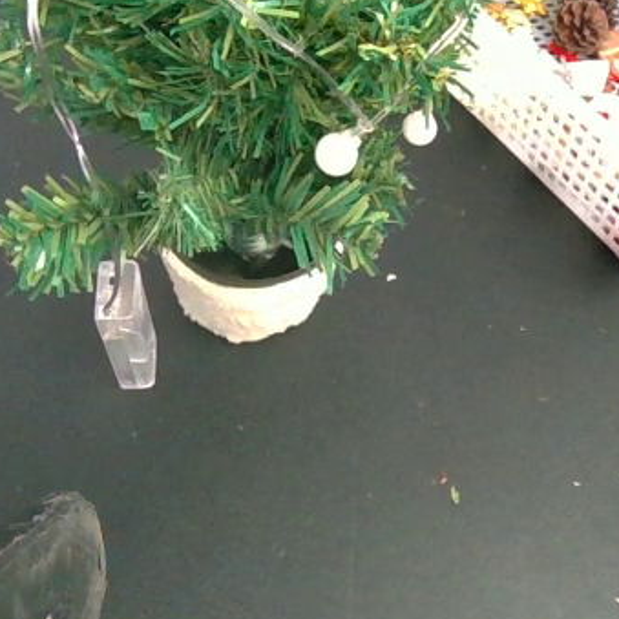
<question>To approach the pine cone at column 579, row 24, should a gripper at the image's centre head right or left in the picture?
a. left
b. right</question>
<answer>b.</answer>
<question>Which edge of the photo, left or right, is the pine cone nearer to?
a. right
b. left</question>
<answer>a.</answer>
